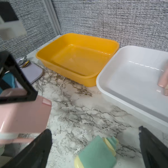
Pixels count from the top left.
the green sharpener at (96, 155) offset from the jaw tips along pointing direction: 3 centimetres.
